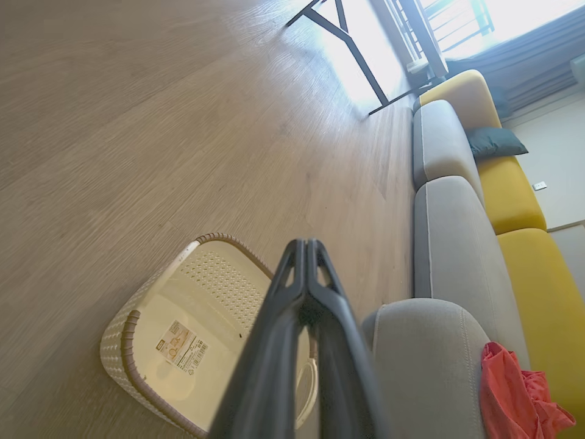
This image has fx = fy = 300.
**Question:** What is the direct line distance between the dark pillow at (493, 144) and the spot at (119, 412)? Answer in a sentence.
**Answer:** The actual distance between the dark pillow at (493, 144) and the spot at (119, 412) is close to 2.86 meters.

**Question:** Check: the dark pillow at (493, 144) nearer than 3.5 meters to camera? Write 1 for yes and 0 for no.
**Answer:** 1

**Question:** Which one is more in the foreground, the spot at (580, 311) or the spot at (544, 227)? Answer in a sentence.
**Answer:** From the camera's viewpoint, the closer of the spot at (580, 311) and the spot at (544, 227) is the spot at (580, 311).

